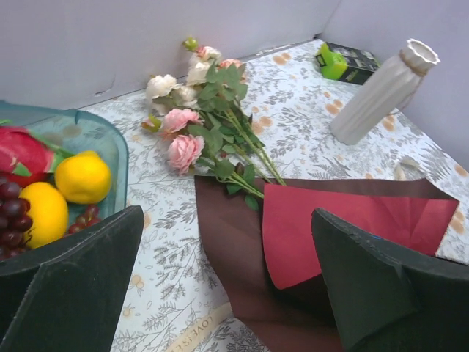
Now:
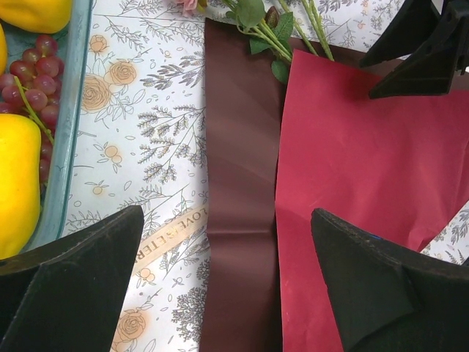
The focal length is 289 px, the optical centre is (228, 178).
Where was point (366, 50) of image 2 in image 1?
[310, 178]
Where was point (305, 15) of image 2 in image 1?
[262, 163]
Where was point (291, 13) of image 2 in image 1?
[252, 164]
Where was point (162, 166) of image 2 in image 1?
[174, 286]
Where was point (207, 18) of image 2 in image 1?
[195, 175]
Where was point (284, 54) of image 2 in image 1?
[252, 191]
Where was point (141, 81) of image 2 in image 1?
[154, 225]
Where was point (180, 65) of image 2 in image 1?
[180, 209]
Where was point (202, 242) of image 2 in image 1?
[212, 346]
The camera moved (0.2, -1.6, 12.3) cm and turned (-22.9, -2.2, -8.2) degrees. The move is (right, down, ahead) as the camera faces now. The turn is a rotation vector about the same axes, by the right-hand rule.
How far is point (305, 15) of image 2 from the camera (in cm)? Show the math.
Match in image 1: (262, 163)
Lens distortion: small
Without the rotation = (262, 163) rotated by (22.9, 2.2, 8.2) degrees = (289, 45)
Disparity in y = 45 - 15 = 30 px
Pixels from centre = 45 - 178 = -133 px
Depth = (focal length * move down - pixels from centre * move ahead) / disparity = (289 * (-1.6) - (-133) * 12.3) / 30 = (-462.4 - (-1635.9)) / 30 = 1173.5 / 30 = 39.1 cm
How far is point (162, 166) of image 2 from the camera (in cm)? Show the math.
Match in image 1: (174, 286)
Lens distortion: small
Without the rotation = (174, 286) rotated by (22.9, 2.2, 8.2) degrees = (182, 159)
Disparity in x = 182 - 162 = 20 px
Pixels from centre = 182 - 228 = -46 px
Depth = (focal length * move right - pixels from centre * move ahead) / disparity = (289 * 0.2 - (-46) * 12.3) / 20 = (57.8 - (-565.8)) / 20 = 623.6 / 20 = 31.2 cm
